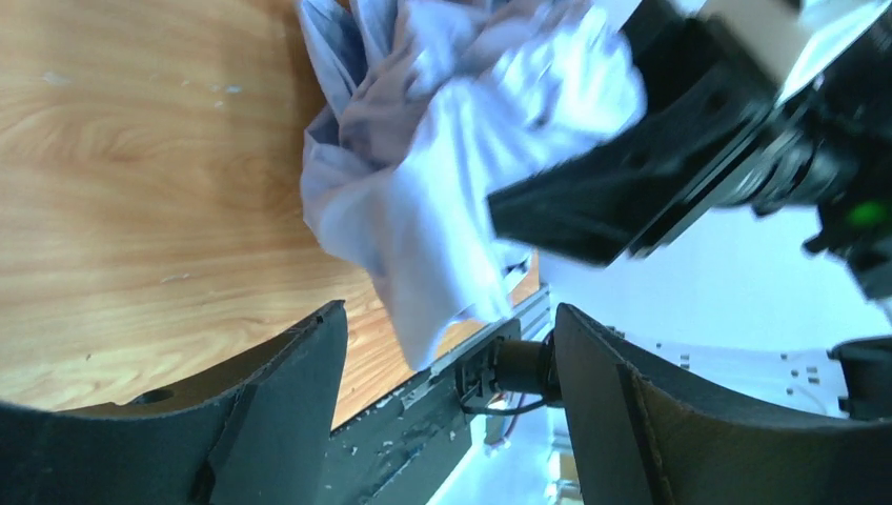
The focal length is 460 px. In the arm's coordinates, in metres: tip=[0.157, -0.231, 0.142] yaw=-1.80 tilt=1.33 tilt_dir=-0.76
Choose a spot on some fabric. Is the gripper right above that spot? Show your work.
Fabric: pixel (478, 88)
Spot straight below the gripper: (183, 305)
Gap right in the image ≈ -0.003 m
Gap up in the image ≈ 0.073 m
Image right, in the arm's axes = (cos(yaw), sin(yaw)) = (cos(-1.80), sin(-1.80)) = (-0.227, -0.974)
Image up, in the arm's axes = (-sin(yaw), cos(yaw)) = (0.974, -0.227)
Move = gap right × image right + gap up × image up = -0.003 × (-0.227, -0.974) + 0.073 × (0.974, -0.227) = (0.072, -0.014) m
New position = tip + move = (0.157, -0.231) + (0.072, -0.014) = (0.229, -0.245) m
Distance to move = √(0.072² + (-0.014)²) = 0.073 m
Lined up (within 0.02 m)? 0.073 ≥ 0.02, so no
